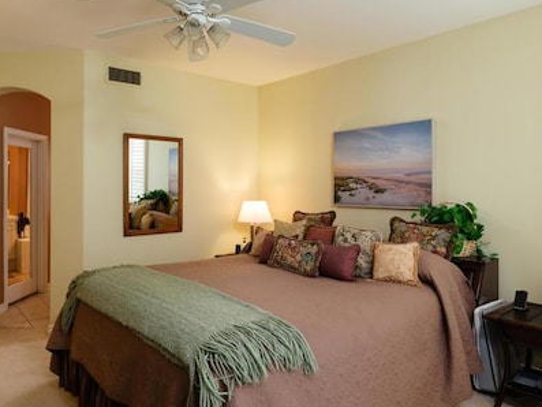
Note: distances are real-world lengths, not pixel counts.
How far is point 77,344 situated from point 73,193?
1.70 m

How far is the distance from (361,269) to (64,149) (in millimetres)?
2843

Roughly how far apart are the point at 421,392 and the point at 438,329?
43 cm

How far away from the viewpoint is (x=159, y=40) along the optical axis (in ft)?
11.8

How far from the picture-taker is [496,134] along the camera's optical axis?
3.41 metres

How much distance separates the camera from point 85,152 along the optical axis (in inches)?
148

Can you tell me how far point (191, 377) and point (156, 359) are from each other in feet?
1.11

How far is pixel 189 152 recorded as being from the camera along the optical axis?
15.2ft

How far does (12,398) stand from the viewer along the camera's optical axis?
2.67 m

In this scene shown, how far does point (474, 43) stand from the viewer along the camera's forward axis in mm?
3512

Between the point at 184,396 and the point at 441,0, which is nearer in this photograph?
the point at 184,396

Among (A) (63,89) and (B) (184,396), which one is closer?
(B) (184,396)

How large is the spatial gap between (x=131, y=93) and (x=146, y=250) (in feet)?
5.22

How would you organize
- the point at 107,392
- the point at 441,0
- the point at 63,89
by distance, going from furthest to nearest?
the point at 63,89
the point at 441,0
the point at 107,392

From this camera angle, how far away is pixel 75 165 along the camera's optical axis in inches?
148

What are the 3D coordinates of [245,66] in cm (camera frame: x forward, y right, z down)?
(443, -29, -142)

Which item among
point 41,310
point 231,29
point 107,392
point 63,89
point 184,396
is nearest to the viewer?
point 184,396

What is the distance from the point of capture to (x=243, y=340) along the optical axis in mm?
1709

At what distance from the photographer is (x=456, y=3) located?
313 cm

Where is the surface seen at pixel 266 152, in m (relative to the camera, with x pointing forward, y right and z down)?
(5.20, -0.07, -0.62)

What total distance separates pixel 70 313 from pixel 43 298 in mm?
3113

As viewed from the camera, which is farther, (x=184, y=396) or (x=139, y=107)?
(x=139, y=107)

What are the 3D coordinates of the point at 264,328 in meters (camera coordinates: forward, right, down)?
(1.84, -0.04, 0.55)
